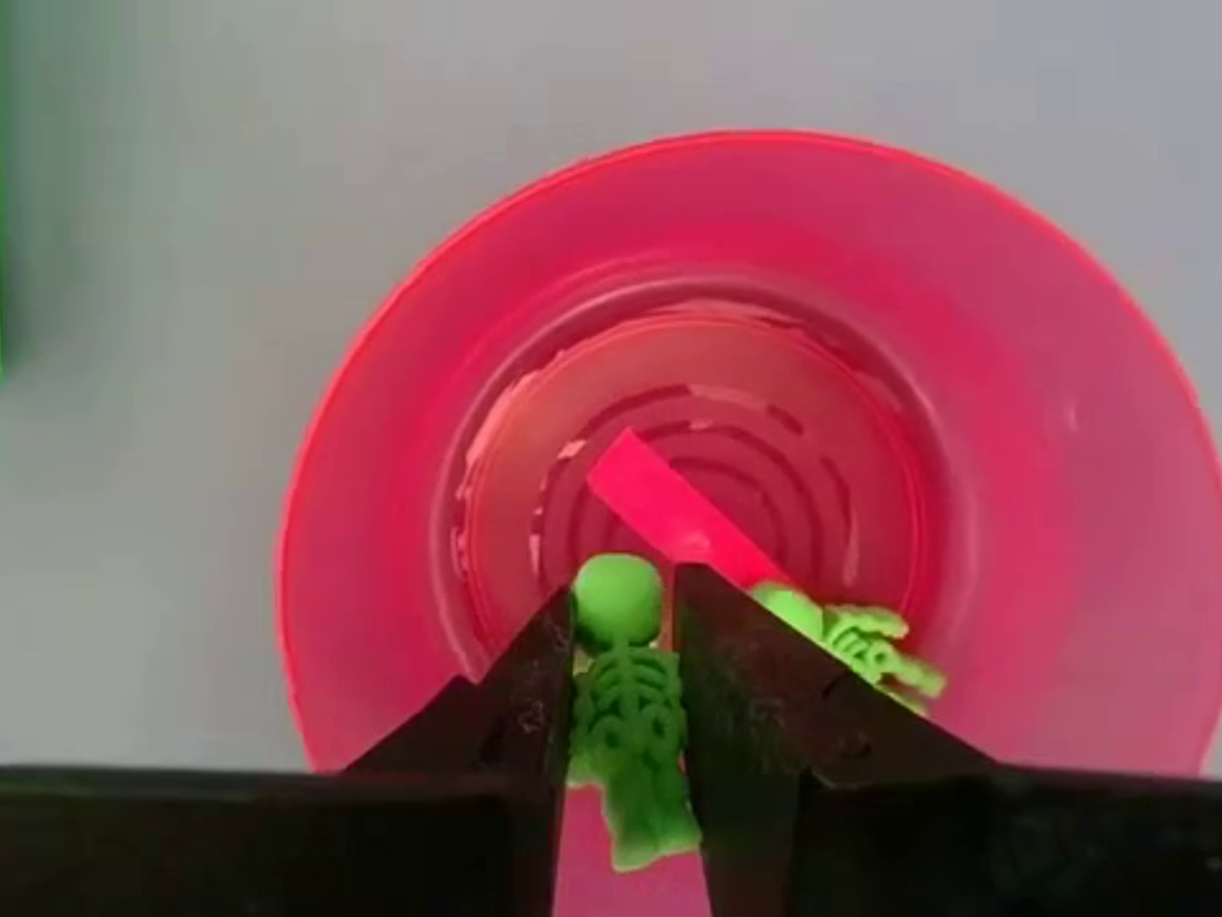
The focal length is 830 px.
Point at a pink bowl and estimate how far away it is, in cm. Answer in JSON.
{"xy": [1070, 436], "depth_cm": 11.1}
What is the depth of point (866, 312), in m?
0.128
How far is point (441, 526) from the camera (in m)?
0.142
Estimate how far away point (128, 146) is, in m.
0.147
